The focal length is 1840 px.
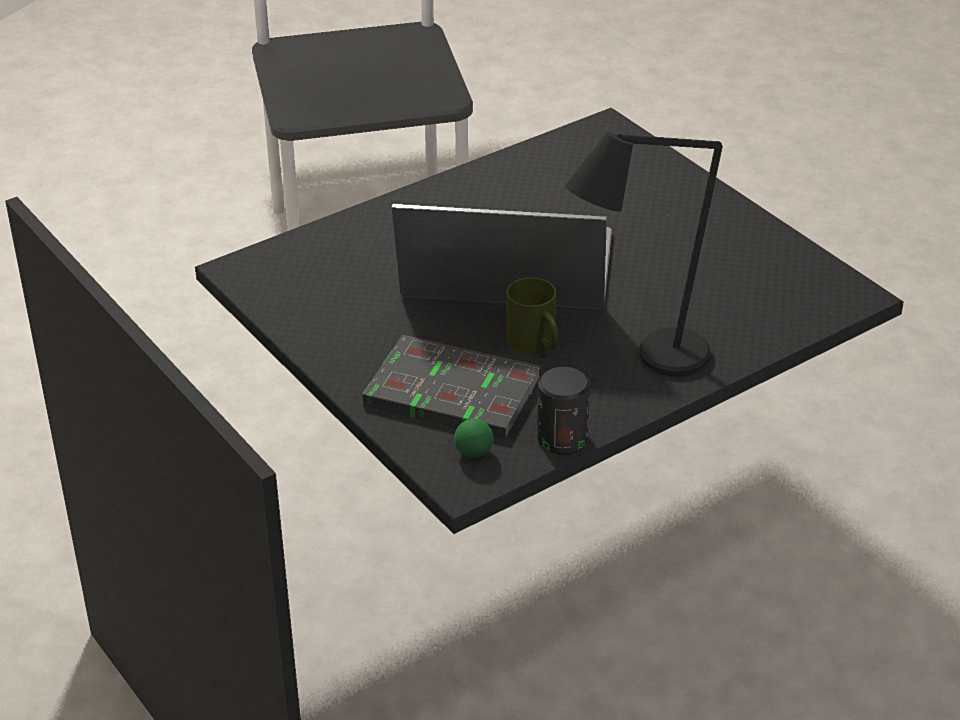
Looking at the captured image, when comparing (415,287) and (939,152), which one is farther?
(939,152)

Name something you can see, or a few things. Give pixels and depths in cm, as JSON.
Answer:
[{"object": "laptop", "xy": [500, 254], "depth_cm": 288.3}, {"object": "ball", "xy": [473, 438], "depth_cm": 264.3}]

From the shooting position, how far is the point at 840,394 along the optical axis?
390.9 cm

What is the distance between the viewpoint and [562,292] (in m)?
2.937

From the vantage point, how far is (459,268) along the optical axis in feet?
9.577

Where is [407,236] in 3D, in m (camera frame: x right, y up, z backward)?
(-0.113, 0.192, -2.874)

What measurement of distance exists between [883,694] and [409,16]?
8.869 feet

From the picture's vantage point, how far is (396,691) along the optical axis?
10.718 feet

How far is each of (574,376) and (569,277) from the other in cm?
29.8

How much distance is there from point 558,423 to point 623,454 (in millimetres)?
1136

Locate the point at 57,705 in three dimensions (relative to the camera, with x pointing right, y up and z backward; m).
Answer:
(-0.744, -0.608, -3.247)

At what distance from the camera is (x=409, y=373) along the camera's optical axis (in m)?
2.801

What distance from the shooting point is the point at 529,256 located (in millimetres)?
2879

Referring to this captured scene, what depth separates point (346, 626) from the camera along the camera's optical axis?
3391 mm

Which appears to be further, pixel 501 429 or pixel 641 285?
pixel 641 285

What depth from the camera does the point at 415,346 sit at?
9.361ft

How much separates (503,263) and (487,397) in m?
0.254

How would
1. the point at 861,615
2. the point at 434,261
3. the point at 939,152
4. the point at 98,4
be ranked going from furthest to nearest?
the point at 98,4 → the point at 939,152 → the point at 861,615 → the point at 434,261
